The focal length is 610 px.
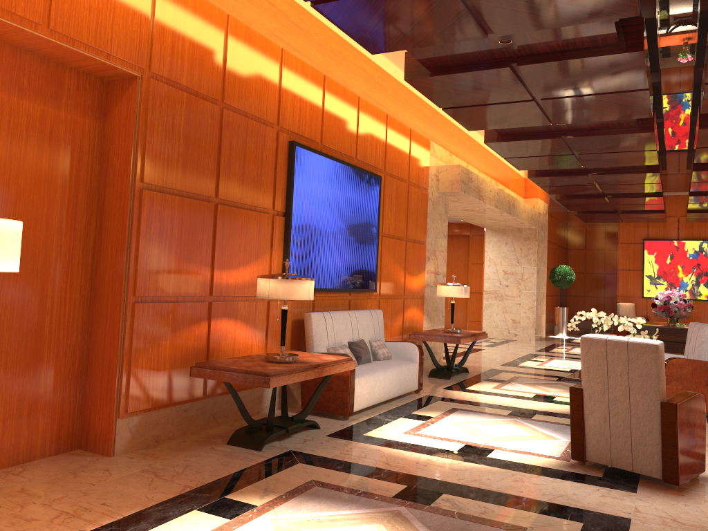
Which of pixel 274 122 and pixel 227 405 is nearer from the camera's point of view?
pixel 227 405

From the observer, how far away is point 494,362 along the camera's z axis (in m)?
10.2

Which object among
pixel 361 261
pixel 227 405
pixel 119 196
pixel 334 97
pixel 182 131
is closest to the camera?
pixel 119 196

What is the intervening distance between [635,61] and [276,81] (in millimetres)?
3199

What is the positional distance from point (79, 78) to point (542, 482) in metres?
4.17

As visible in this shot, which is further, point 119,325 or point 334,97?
point 334,97

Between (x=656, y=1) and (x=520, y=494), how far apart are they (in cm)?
497

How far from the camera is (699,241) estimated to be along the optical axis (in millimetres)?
17477

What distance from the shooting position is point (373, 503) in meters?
3.50

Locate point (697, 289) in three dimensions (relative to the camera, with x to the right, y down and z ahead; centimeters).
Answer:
(977, 137, 1740)

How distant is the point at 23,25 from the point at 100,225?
4.63 ft

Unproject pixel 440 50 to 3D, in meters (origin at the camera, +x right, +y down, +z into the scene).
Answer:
(0.79, -1.72, 5.55)

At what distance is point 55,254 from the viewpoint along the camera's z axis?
412 centimetres

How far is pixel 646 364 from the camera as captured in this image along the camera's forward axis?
13.3 feet

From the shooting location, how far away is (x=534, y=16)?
454cm

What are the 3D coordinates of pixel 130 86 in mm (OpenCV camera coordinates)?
(-1585, -1093, 4342)

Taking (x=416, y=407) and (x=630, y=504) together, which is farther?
(x=416, y=407)

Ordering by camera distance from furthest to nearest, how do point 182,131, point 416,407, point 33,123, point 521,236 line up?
point 521,236 > point 416,407 > point 182,131 > point 33,123

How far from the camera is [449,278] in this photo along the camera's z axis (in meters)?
17.7

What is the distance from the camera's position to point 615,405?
422cm

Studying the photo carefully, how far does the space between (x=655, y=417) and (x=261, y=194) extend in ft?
11.7

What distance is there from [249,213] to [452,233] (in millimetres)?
12593

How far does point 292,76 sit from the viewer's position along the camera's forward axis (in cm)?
596
